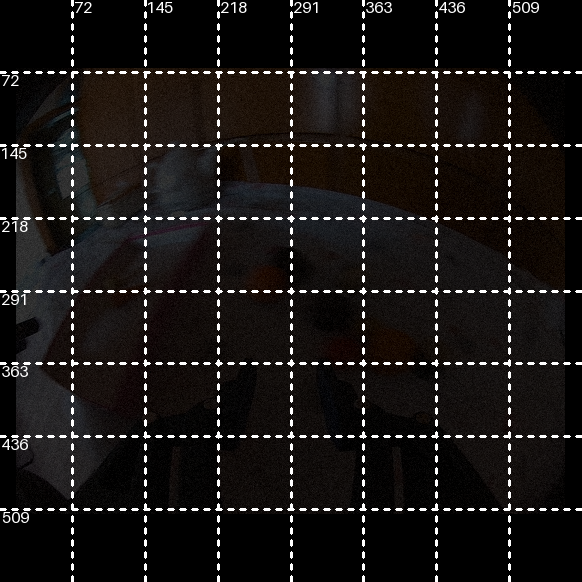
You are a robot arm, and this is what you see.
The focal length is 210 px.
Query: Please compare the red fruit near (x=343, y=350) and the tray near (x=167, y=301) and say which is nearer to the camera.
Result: red fruit
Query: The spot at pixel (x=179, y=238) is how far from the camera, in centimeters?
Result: 31.8
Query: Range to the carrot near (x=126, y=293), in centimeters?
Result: 22.1
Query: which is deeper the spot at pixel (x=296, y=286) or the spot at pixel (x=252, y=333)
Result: spot at pixel (x=296, y=286)
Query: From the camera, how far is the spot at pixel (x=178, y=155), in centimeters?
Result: 34.6
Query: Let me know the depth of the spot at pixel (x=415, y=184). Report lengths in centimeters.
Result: 31.5
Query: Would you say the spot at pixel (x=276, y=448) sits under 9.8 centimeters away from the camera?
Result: No
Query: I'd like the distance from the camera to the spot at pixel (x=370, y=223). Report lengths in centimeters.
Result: 30.2
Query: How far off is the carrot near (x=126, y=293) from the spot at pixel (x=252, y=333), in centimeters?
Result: 18.5
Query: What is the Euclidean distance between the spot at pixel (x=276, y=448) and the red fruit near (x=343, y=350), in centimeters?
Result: 9.1
